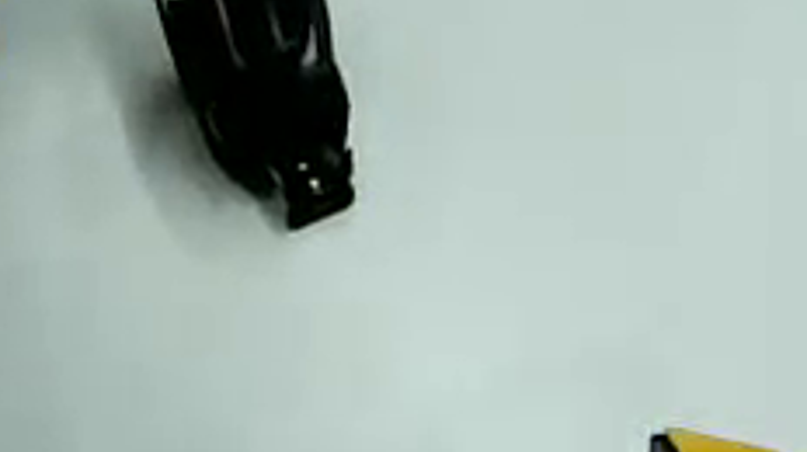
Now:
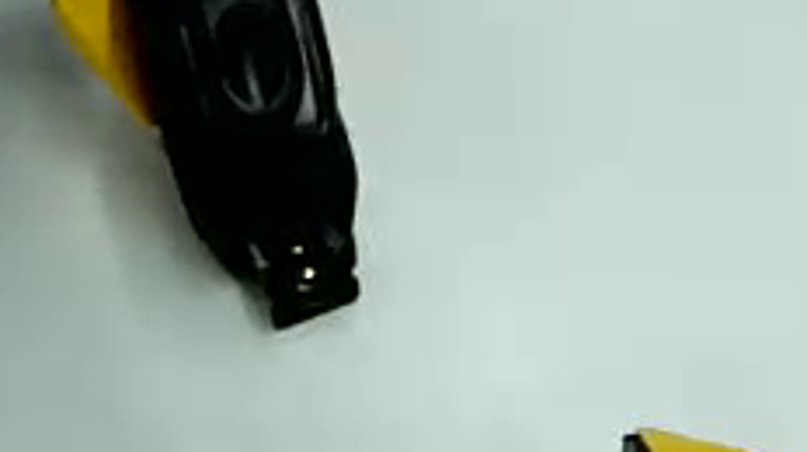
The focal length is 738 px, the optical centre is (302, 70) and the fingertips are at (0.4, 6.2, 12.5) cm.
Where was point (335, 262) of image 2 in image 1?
[335, 174]
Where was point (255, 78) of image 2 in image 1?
[278, 24]
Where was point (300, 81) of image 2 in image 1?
[307, 30]
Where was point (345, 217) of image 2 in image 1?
[340, 138]
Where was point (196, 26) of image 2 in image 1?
out of view
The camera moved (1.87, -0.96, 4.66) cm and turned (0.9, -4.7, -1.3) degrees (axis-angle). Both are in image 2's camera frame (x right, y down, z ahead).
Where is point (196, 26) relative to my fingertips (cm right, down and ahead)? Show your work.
Match in image 1: out of view, so can't triangulate
Depth by eye ≈ 17.5 cm
Right of the camera = (x − centre x) × depth ÷ focal length = (196 − 302) × 17.5 ÷ 738 = -2.5 cm
Down from the camera = (y − centre y) × depth ÷ focal length = (26 − 70) × 17.5 ÷ 738 = -1.0 cm
From the fingertips = (right, down, depth) − fingertips = (-2.5, -1.0, 17.5) − (0.4, 6.2, 12.5) = (-2.9, -7.2, 5.0) cm
Is that point where the fingertips would close? no
